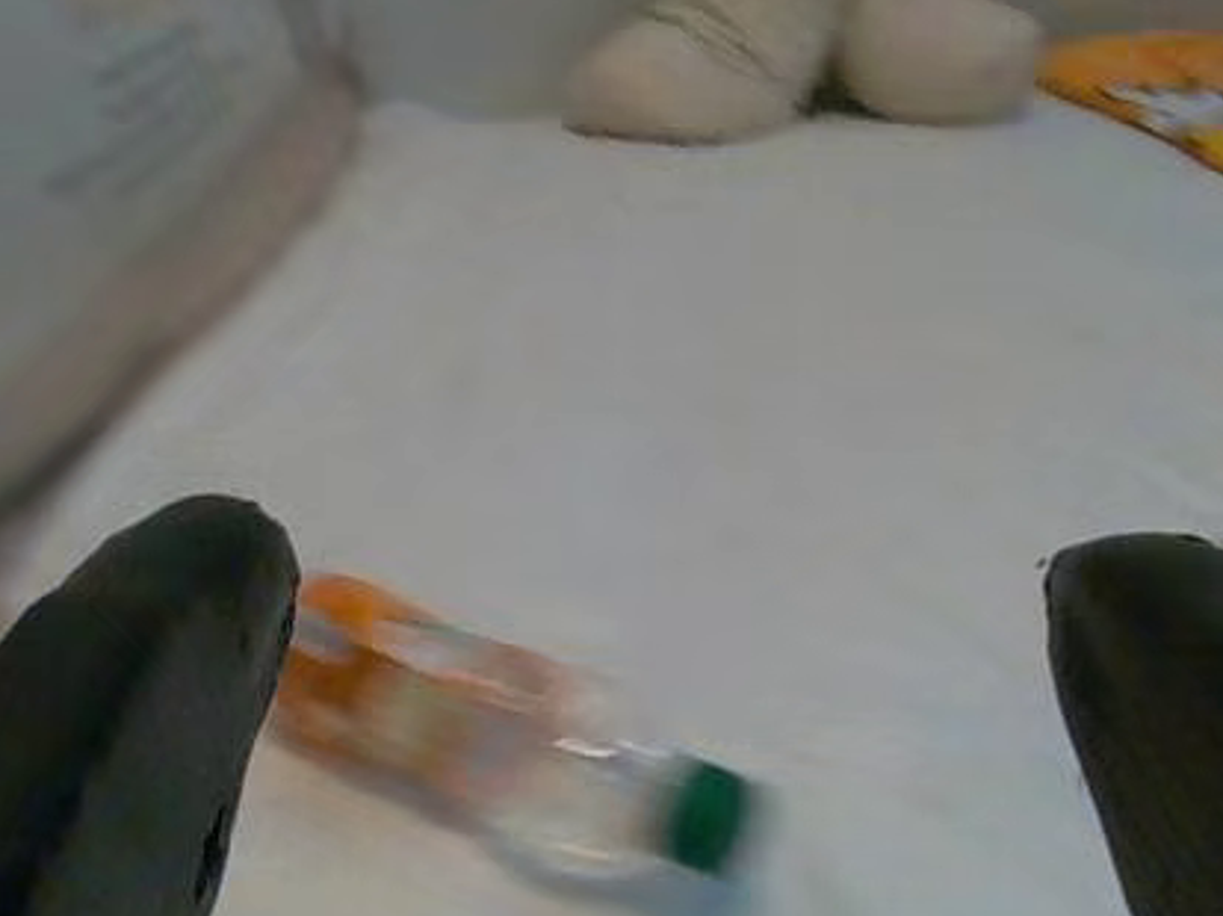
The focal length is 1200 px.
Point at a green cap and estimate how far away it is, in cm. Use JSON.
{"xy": [710, 808], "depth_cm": 32.4}
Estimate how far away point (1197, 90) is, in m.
1.137
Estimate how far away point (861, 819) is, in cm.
37.6
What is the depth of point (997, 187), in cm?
92.3
